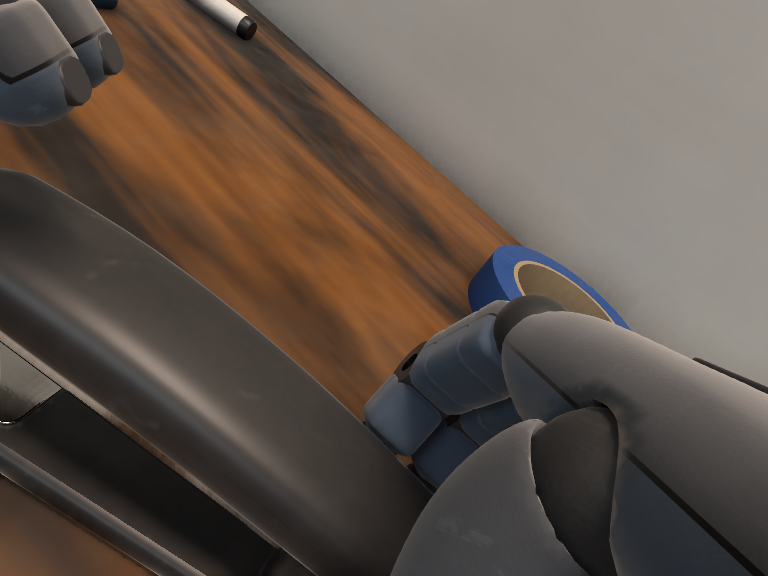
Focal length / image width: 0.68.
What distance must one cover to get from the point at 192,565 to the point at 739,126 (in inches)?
14.94

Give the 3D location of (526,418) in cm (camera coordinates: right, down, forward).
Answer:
(2.5, 2.3, 9.4)

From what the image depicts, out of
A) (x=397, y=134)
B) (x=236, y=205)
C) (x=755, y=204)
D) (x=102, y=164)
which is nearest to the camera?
(x=102, y=164)

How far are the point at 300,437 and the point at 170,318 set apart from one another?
1.47 inches

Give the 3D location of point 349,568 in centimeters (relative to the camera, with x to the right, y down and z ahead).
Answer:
(-0.7, 5.8, 10.9)

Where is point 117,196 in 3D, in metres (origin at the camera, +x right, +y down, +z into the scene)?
(-0.111, -0.038, 0.220)

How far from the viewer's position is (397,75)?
0.459m

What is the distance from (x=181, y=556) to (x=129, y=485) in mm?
22

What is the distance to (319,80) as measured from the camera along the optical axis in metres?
0.465

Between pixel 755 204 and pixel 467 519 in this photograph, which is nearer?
pixel 467 519

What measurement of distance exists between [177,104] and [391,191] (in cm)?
14.5

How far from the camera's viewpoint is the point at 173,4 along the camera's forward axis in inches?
16.41

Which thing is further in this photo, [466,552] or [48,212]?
[48,212]

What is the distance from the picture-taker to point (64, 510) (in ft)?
0.410

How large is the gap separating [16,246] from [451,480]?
0.307 ft

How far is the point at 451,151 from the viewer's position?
446 millimetres

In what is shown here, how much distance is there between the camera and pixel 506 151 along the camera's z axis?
420 millimetres

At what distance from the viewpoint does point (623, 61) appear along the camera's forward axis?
1.187 feet

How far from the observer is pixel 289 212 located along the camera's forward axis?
280 mm

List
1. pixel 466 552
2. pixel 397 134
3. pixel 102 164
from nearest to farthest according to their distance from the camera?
1. pixel 466 552
2. pixel 102 164
3. pixel 397 134

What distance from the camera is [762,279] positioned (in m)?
0.344

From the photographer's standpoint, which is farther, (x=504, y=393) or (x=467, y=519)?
(x=504, y=393)

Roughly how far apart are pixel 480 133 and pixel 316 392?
0.351 m
